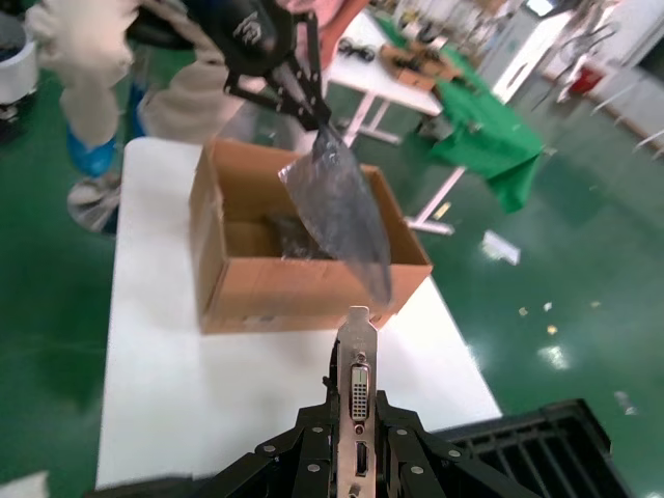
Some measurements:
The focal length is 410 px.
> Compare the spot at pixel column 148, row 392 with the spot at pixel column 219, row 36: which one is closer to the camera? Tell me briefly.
The nearer one is the spot at pixel column 219, row 36.
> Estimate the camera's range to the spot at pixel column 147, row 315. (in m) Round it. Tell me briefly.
Its depth is about 0.56 metres.
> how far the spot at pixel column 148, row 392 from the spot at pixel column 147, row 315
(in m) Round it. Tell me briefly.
Best guess: 0.11 metres.
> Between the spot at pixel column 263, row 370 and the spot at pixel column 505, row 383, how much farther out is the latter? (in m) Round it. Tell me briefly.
1.26 metres, approximately.
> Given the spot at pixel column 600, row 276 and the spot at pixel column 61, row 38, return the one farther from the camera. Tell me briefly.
The spot at pixel column 600, row 276 sits farther back.
